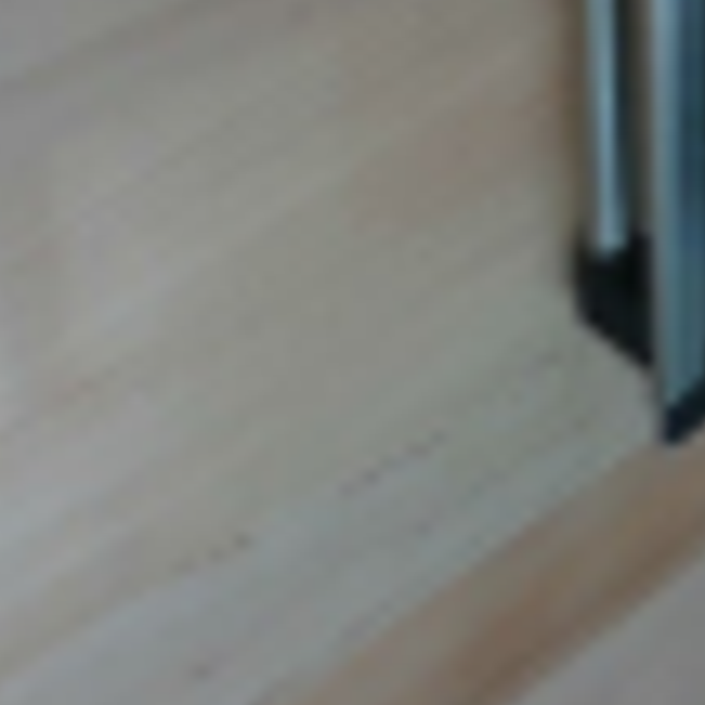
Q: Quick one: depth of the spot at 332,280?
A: about 13.3 inches
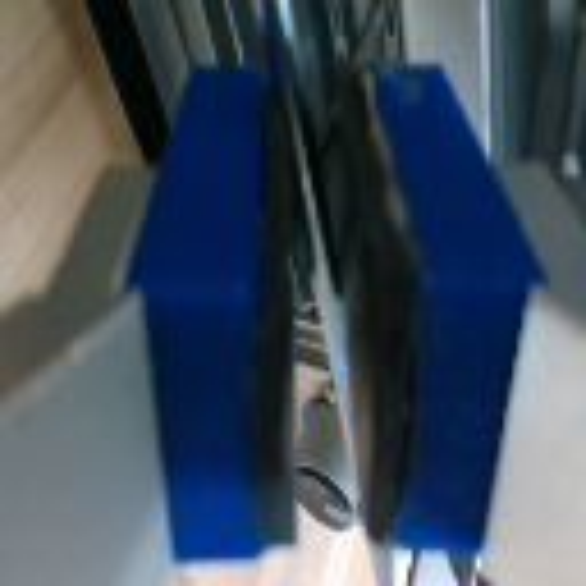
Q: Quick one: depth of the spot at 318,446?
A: about 8.8 inches
